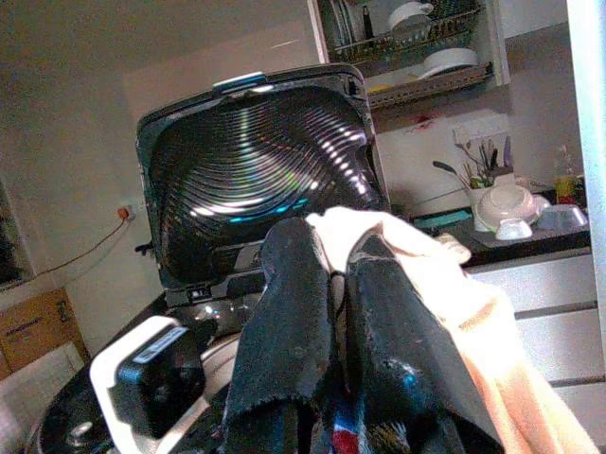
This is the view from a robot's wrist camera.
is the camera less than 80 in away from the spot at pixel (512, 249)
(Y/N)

Y

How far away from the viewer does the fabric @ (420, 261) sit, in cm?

approx. 10.6 cm

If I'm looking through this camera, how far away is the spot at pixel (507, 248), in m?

approx. 1.018 m

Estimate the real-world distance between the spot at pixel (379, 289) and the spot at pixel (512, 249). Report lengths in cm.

approx. 109.6 cm

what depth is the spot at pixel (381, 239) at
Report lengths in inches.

approx. 3.5 in

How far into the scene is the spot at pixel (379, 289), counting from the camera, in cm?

approx. 6.9 cm

